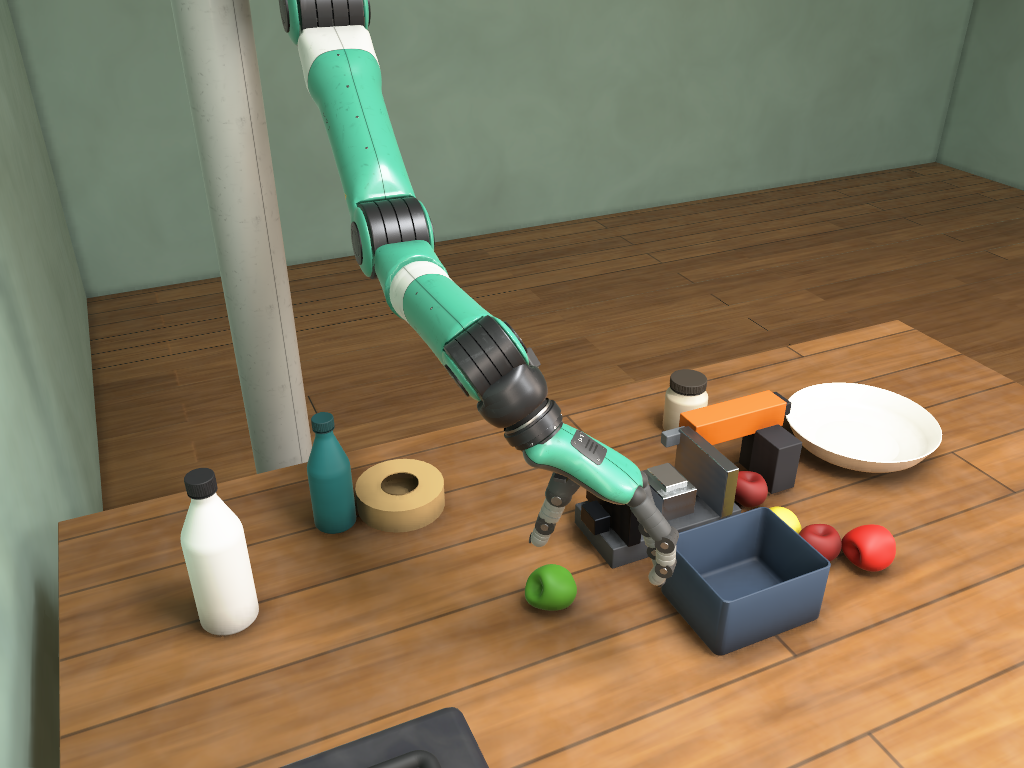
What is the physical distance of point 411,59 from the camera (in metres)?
3.932

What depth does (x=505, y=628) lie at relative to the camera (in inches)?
43.42

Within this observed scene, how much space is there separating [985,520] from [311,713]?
0.975 m

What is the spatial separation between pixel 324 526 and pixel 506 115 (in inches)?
131.84

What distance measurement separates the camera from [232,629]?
1.088 m

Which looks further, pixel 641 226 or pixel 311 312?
pixel 641 226

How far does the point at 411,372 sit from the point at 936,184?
11.924ft

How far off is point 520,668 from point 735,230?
12.560ft

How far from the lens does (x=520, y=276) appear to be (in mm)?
4018

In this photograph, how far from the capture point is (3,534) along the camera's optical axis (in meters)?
1.211

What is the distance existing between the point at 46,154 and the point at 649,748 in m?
3.416

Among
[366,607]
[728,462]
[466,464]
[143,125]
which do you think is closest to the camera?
[366,607]

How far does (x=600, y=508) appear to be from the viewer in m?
1.211

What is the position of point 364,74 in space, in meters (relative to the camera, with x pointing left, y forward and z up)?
(0.212, 1.269, 0.445)

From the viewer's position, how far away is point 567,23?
163.62 inches

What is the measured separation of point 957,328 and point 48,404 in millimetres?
3246

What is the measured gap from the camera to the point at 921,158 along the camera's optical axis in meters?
5.516

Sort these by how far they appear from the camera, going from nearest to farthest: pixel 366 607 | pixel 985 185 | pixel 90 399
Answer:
pixel 366 607 < pixel 90 399 < pixel 985 185

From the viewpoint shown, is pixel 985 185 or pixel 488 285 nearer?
pixel 488 285

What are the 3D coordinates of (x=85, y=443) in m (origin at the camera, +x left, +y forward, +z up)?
(1.202, 2.486, -0.168)

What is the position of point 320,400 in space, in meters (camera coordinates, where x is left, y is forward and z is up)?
(0.668, 3.076, -0.058)

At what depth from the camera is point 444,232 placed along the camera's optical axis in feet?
14.401

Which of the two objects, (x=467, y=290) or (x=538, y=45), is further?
(x=538, y=45)
